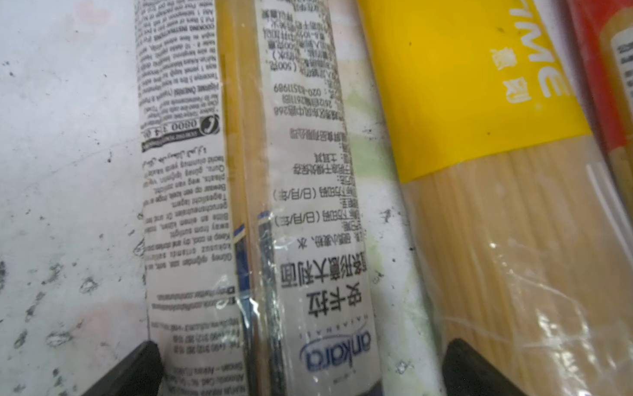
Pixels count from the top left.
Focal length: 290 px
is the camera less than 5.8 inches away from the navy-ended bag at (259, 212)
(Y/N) Y.
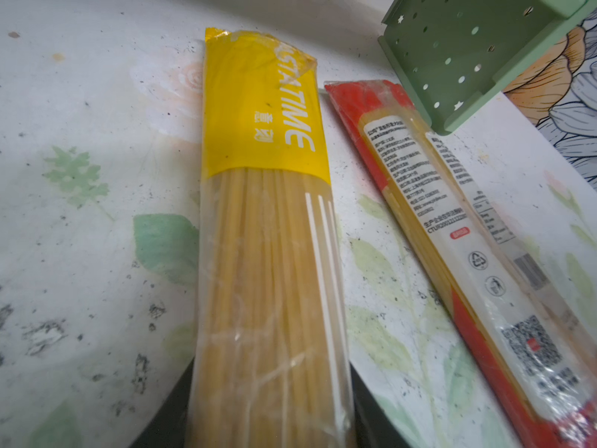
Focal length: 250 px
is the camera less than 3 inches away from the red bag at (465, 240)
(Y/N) N.
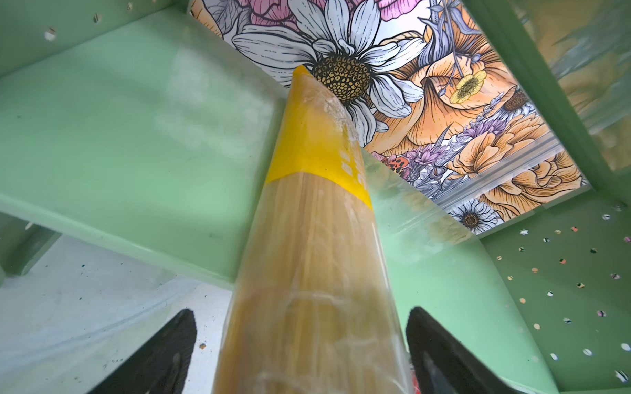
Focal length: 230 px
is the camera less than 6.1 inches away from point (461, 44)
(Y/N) N.
